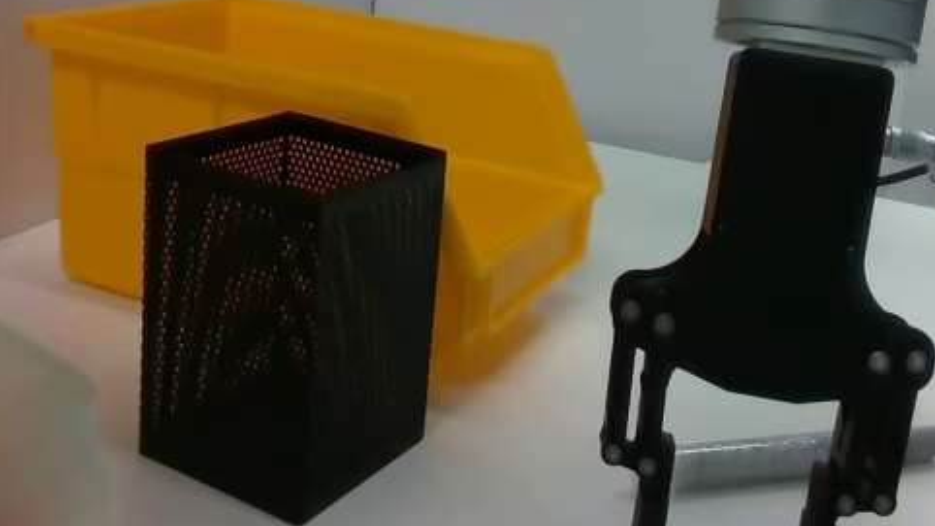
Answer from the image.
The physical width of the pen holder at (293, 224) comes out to 96 mm.
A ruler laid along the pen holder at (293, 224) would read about 138 mm.
